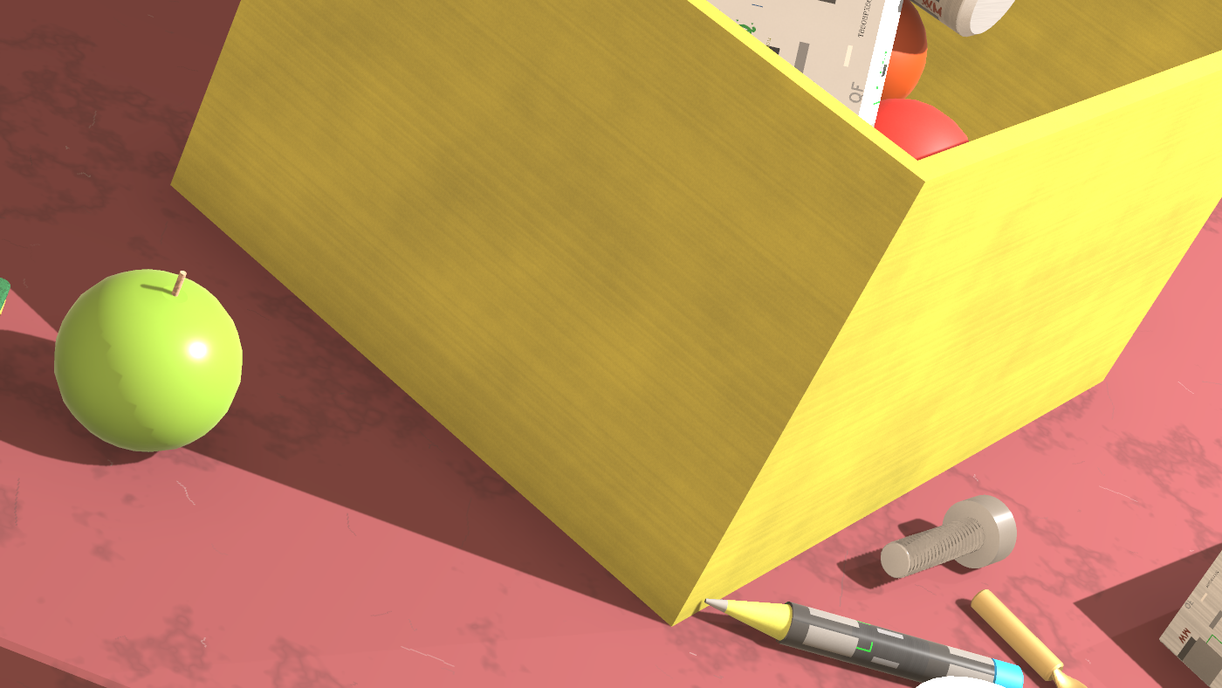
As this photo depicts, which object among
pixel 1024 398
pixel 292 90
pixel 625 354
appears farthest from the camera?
pixel 1024 398

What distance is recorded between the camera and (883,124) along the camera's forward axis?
3.850 feet

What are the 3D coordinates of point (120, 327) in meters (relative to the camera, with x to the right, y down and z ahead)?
(-0.177, -0.006, 0.927)

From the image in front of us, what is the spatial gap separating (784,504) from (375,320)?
0.187 metres

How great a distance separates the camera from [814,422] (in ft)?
3.229

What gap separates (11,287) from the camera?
1.014m

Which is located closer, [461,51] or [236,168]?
[461,51]

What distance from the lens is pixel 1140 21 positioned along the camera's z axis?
125.9cm

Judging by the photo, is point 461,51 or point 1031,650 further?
point 1031,650

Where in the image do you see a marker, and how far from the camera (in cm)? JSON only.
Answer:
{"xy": [867, 643], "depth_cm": 103.2}

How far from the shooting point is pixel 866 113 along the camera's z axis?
1.079 metres

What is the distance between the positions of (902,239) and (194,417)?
0.871 ft

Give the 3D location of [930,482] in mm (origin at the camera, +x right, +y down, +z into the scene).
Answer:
(147, 63, 1179)

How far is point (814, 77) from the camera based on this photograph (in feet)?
3.467

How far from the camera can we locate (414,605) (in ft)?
3.148

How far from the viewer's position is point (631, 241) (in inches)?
38.62

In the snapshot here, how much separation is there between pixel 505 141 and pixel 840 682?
254 mm

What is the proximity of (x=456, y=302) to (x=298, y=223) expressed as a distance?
0.284ft
